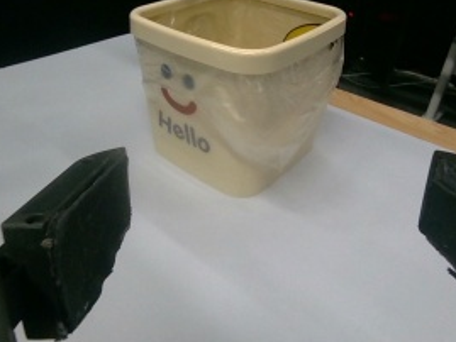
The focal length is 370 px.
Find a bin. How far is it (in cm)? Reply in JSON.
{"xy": [219, 131], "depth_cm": 31.2}
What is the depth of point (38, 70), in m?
0.568
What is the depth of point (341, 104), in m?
0.564
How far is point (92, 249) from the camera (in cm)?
7.3
